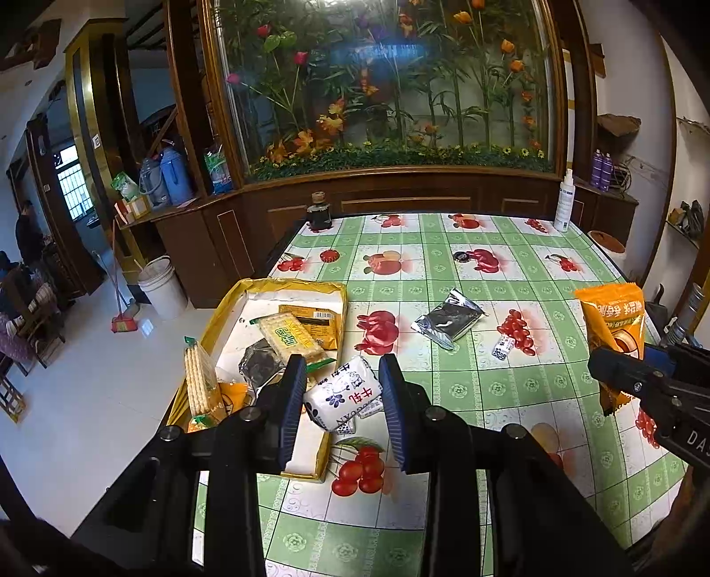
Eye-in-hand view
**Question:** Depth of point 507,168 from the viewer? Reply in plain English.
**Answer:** That's 1118 millimeters.

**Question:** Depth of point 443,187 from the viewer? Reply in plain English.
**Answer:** That's 1226 millimeters.

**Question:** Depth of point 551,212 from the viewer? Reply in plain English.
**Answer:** That's 1159 millimeters.

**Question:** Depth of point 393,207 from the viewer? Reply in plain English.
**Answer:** That's 1333 millimeters.

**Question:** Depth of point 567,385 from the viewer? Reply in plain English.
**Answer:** That's 248 millimeters.

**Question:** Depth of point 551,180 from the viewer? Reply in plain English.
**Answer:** That's 1047 millimeters.

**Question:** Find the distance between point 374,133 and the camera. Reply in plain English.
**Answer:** I'd say 1198 millimeters.

